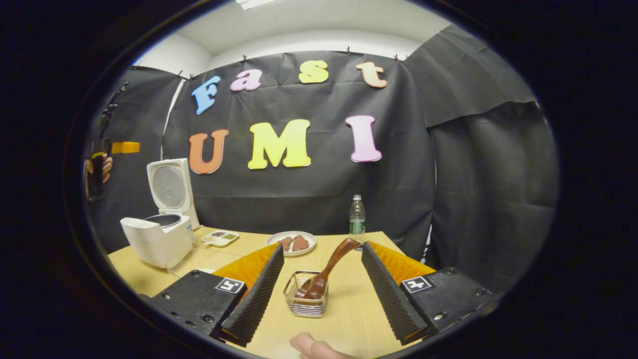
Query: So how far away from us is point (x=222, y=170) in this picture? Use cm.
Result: ~82.0 centimeters
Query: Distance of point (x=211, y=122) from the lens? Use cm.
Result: ~79.1 centimeters
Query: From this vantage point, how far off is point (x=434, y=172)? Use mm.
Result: ~794 millimeters
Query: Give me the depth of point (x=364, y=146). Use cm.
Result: ~82.3 centimeters
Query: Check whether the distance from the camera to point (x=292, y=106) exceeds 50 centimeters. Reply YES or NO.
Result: YES
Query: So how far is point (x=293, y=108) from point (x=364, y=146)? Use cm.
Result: ~49.0 centimeters
